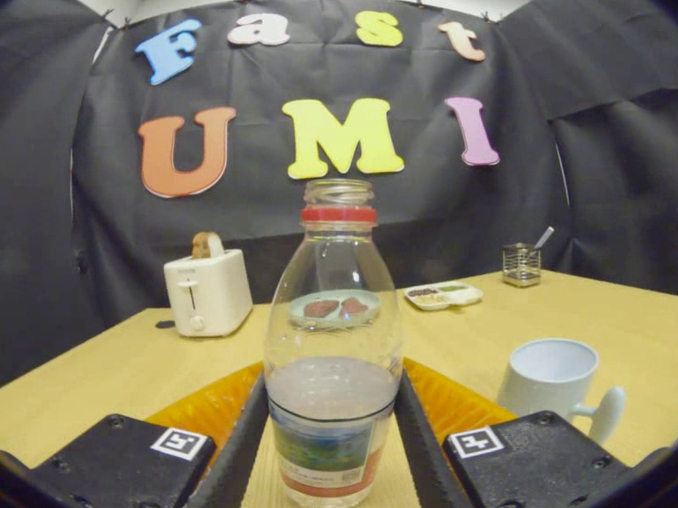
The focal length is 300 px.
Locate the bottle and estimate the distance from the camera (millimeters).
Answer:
[332,348], 104 millimeters

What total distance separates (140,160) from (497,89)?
1.342m

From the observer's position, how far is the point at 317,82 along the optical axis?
83.0 centimetres

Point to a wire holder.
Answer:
(520, 265)

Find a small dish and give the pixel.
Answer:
(442, 294)

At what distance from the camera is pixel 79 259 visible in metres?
0.696

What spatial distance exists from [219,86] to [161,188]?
0.424 metres

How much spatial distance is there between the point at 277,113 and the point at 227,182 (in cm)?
29.0

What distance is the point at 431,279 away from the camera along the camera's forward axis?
87.1 centimetres

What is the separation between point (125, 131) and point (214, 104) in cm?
31.9

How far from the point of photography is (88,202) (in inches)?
27.64

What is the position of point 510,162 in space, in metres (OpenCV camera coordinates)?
(0.630, -0.379, 0.928)

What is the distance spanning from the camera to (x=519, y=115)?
93.6 centimetres

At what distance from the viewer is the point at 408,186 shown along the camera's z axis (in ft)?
2.807

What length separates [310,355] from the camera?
105mm

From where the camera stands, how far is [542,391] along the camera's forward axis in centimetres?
16.1

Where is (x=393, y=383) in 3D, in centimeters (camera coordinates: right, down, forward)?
(2.2, 6.0, 11.0)

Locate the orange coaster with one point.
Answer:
[192, 407]

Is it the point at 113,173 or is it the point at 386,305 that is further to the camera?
the point at 113,173

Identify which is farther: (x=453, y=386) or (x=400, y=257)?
(x=400, y=257)

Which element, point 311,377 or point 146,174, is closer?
point 311,377

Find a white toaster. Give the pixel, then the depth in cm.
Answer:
(207,292), 50.2 cm
